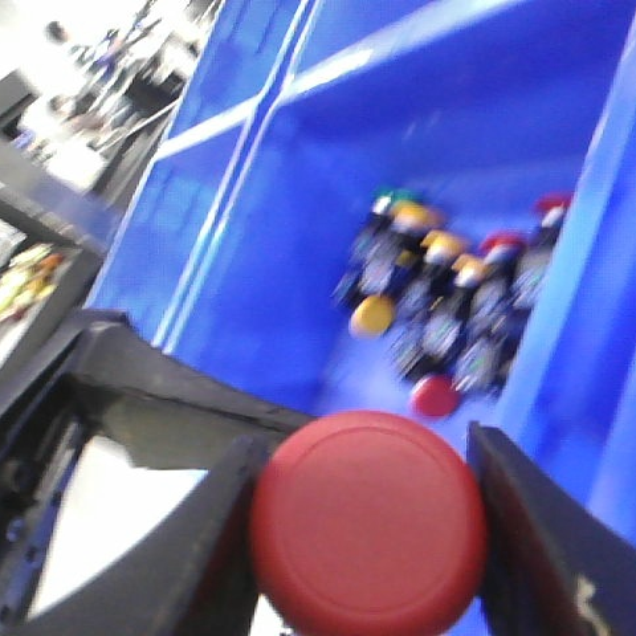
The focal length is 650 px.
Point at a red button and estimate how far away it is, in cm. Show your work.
Pixel: (369, 517)
Edge pixels: (252, 524), (484, 524)
Apparent size = 484 - 252 = 232 px
Real size ~ 3.5 cm
Distance from the camera = focal length * real size / apparent size = 650 * 3.5 / 232 = 9.8 cm
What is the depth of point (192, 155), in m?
0.879
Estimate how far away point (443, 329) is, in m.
0.512
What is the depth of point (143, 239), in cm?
97.8
